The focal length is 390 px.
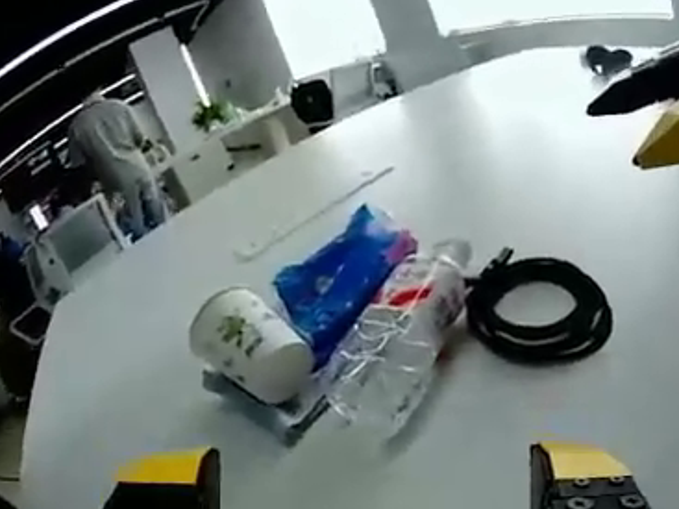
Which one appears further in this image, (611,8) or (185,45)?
(185,45)

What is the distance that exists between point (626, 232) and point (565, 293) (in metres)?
0.110

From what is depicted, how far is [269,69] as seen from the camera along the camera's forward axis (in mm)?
4536

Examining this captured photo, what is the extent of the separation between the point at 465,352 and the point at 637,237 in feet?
0.674

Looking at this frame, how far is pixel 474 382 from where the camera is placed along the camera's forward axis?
239 millimetres

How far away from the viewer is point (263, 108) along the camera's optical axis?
3.505m

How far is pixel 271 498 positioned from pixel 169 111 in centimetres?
585.7

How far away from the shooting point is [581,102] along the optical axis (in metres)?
0.663

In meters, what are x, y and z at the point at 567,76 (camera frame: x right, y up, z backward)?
(0.638, 0.527, -0.903)

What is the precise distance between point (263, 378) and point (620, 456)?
23.2 cm

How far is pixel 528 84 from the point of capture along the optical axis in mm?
930

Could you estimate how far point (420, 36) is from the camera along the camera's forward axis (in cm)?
272.6

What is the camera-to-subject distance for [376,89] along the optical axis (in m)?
2.678

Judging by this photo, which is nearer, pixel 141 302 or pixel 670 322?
pixel 670 322

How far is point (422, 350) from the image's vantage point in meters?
0.245

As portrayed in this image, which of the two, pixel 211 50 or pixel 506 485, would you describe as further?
pixel 211 50

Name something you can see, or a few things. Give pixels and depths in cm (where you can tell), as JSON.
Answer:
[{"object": "red-and-white label", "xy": [411, 297], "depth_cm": 25.4}, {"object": "coiled black cable", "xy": [539, 308]}, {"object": "blue plastic packet", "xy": [341, 276], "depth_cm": 35.3}]

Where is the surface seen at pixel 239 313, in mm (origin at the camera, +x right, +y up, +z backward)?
(-75, -43, -283)
